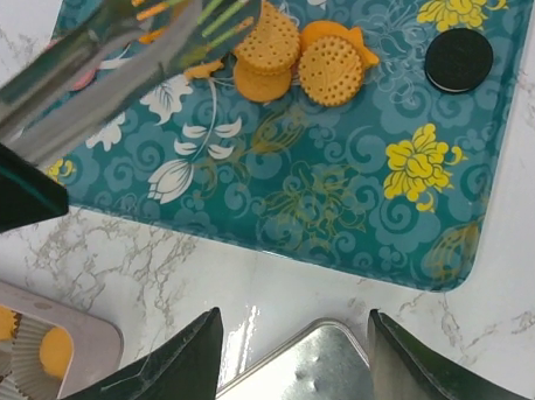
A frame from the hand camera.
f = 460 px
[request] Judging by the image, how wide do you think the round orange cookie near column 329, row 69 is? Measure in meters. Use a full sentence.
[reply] The breadth of the round orange cookie near column 329, row 69 is about 0.047 m.
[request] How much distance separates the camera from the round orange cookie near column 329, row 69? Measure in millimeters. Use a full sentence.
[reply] The distance from the camera to the round orange cookie near column 329, row 69 is 328 mm.
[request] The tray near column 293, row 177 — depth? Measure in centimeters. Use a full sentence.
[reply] Looking through the camera, the tray near column 293, row 177 is about 34.5 cm away.
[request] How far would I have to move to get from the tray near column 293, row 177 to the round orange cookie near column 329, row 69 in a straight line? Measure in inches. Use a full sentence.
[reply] The segment joining the tray near column 293, row 177 and the round orange cookie near column 329, row 69 has a length of 3.2 in.
